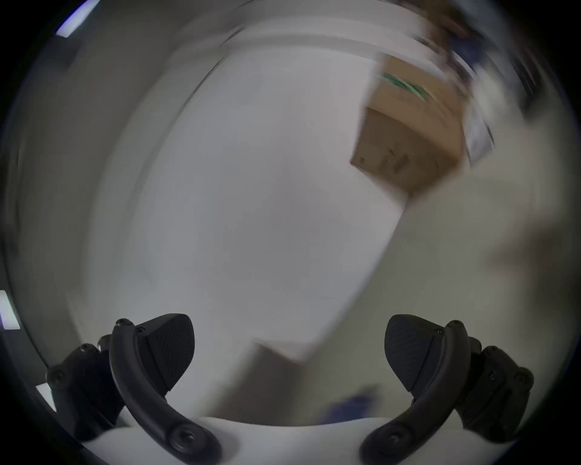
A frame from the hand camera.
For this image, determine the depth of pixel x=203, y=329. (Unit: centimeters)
Roughly 135.1 cm

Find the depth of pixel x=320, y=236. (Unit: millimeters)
Roughly 1167 mm

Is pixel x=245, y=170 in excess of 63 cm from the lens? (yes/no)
Yes

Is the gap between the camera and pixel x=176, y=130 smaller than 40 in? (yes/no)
No

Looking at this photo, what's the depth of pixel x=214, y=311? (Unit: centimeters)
Roughly 133.0 cm

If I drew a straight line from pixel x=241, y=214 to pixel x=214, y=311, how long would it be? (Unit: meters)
Roughly 0.891 m

